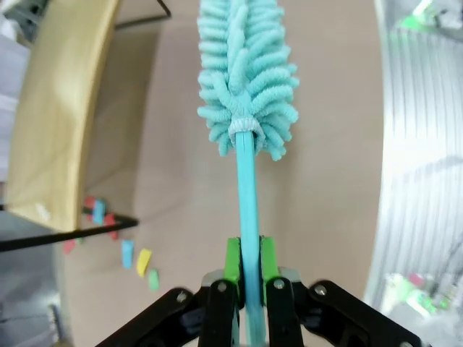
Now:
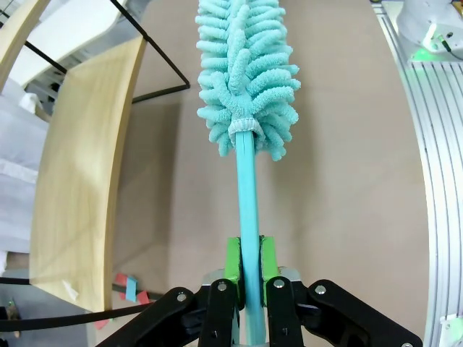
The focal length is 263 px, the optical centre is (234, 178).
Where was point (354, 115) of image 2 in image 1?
[326, 66]
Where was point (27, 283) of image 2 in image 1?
[2, 208]
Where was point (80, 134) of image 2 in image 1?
[60, 62]
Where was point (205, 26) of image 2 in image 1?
moved
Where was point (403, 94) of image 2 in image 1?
[378, 56]
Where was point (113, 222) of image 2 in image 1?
[86, 146]
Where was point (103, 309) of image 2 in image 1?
[72, 229]
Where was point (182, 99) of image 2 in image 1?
[161, 29]
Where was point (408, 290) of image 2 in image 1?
[354, 238]
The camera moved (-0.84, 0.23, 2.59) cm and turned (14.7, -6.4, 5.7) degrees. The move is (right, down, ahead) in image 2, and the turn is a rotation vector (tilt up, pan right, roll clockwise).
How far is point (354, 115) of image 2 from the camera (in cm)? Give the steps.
Same point in image 1: (326, 66)
Lens distortion: too large to triangulate
Depth ≈ 37.8 cm
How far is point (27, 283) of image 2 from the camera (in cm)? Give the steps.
Same point in image 1: (2, 208)
Lens distortion: too large to triangulate
Depth ≈ 31.0 cm
